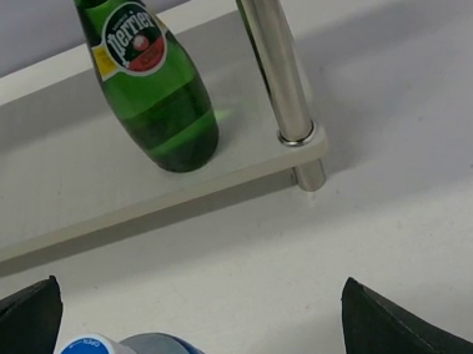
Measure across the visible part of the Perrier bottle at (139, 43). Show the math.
Actual size ~ 5.2 cm
Edge pixels: (94, 66), (168, 29)
Apparent size = sqrt((168 - 94)**2 + (66 - 29)**2) = 83 px
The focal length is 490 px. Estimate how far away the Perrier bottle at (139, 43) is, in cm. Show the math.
Distance = focal length * actual size / apparent size = 490 * 5.2 / 83 = 30.7 cm
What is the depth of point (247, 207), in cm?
43.4
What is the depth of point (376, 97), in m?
0.445
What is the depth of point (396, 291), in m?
0.354
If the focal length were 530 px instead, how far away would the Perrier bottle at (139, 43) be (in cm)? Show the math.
Distance = focal length * actual size / apparent size = 530 * 5.2 / 83 = 33.2 cm
